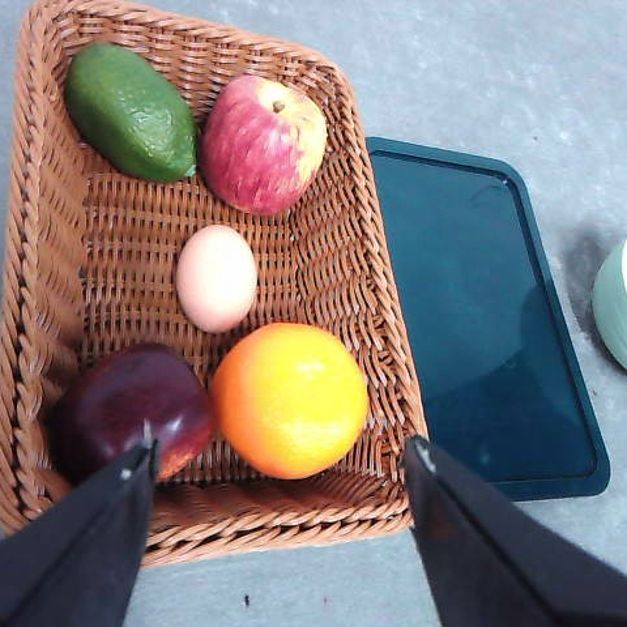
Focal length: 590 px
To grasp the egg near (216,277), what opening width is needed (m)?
0.042 m.
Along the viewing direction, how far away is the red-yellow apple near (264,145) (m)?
0.320 m.
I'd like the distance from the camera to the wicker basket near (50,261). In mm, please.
278 mm.
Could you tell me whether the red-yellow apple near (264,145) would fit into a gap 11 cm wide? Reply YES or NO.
YES.
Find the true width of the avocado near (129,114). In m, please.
0.054 m.
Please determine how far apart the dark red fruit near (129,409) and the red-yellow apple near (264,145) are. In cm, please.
16.0 cm.
